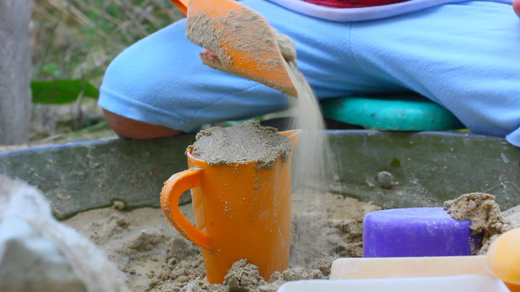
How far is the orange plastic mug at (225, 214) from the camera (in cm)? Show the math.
Edges: (220, 164), (220, 283)
True size ≈ 12.2 cm
Apparent size = 283 - 164 = 119 px
Focal length ≈ 2040 px
Distance from the camera = focal length × true size / apparent size = 2040 × 12.2 / 119 = 209.1 cm
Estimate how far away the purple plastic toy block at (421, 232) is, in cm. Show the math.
Edges: (362, 238), (481, 236)
True size ≈ 11.7 cm
Apparent size = √((481 - 362)² + (238 - 236)²) = 119 px
Distance from the camera = focal length × true size / apparent size = 2040 × 11.7 / 119 = 200.6 cm
